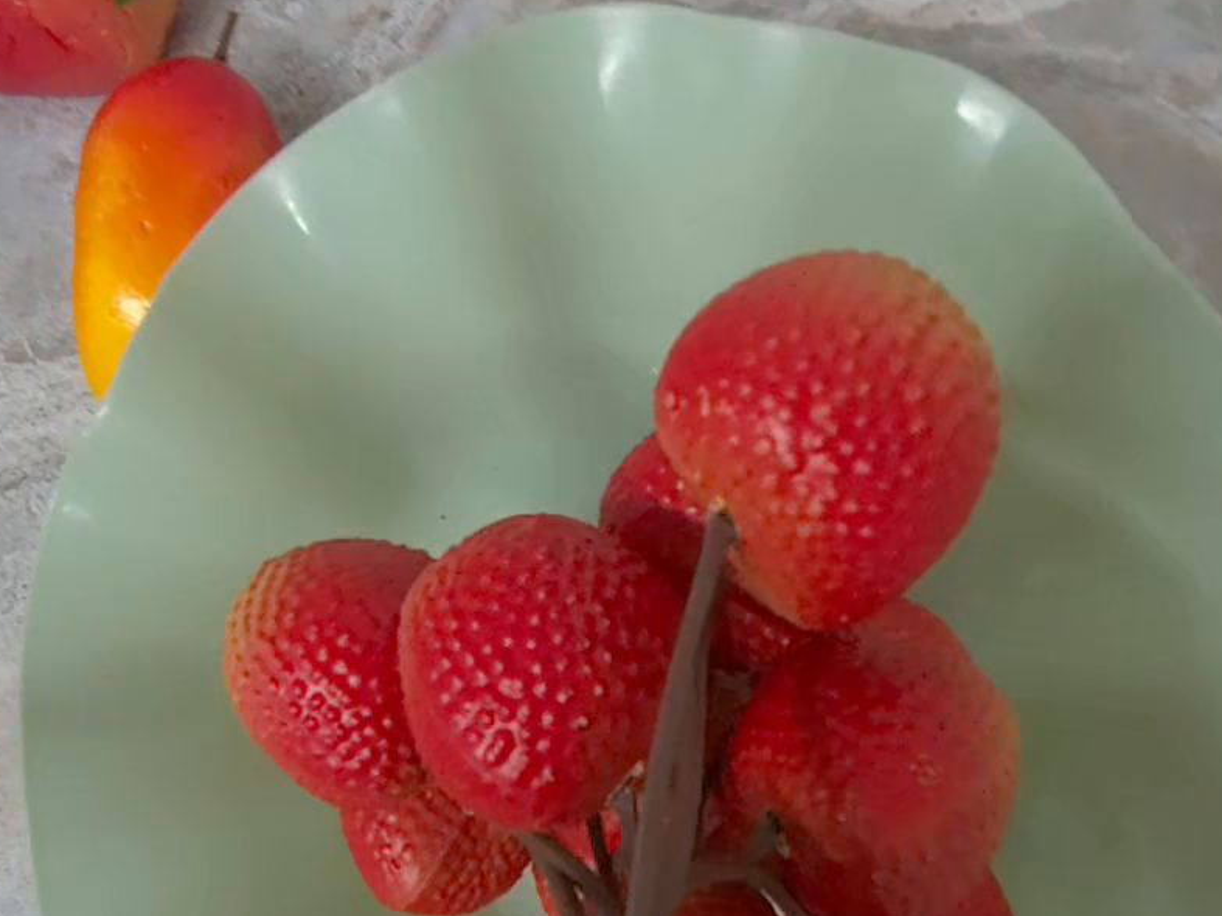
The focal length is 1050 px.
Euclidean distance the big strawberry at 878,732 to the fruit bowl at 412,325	15 cm.
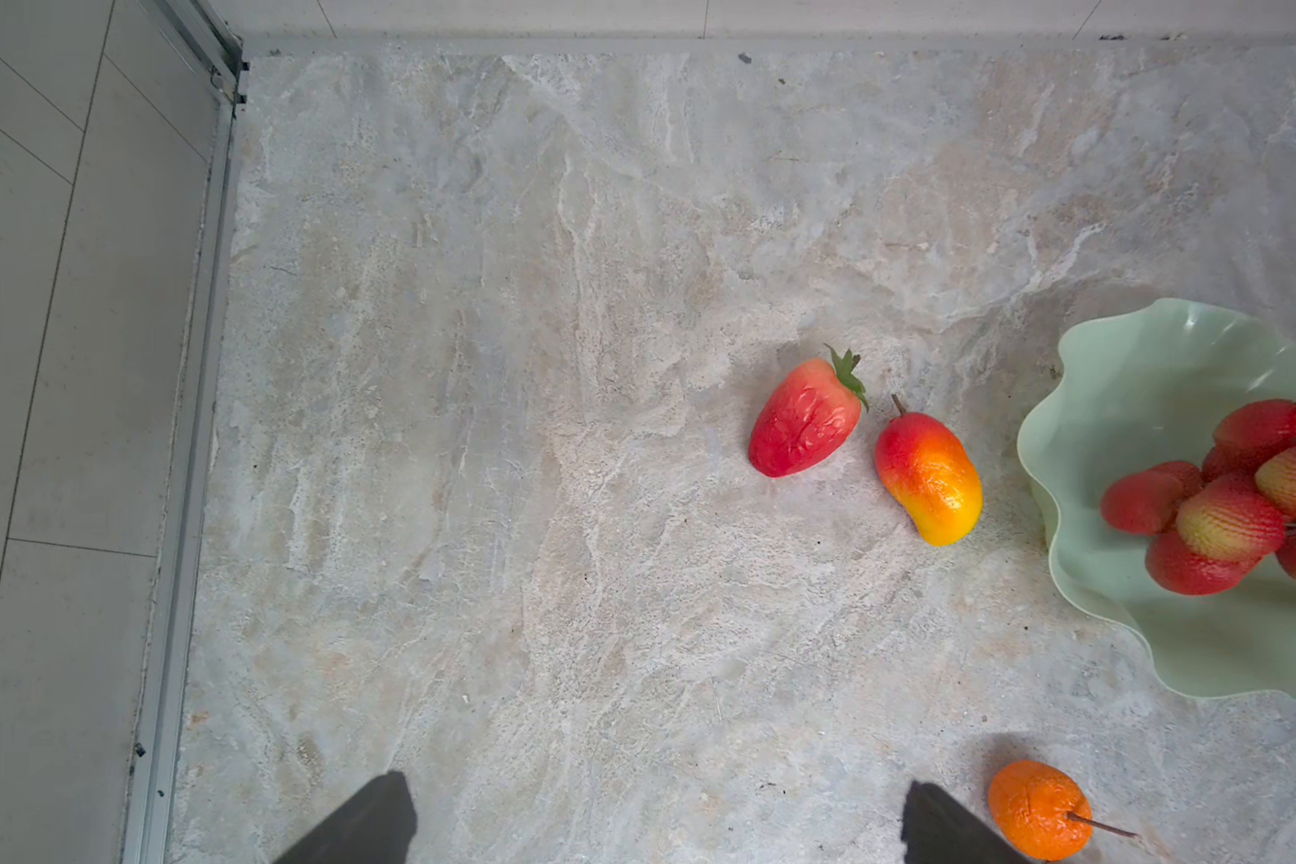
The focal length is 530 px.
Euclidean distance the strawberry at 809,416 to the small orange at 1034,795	24 cm.
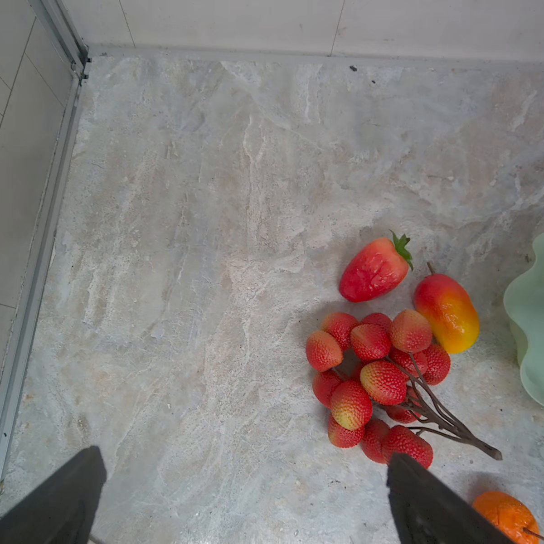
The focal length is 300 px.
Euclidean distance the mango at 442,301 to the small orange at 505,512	19 cm.
